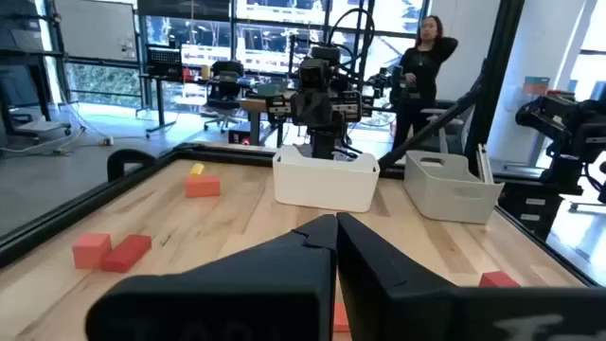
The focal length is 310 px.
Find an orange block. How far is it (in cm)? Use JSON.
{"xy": [203, 186], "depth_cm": 57.2}
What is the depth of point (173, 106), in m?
4.510
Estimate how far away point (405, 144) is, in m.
0.741
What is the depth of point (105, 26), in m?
4.258
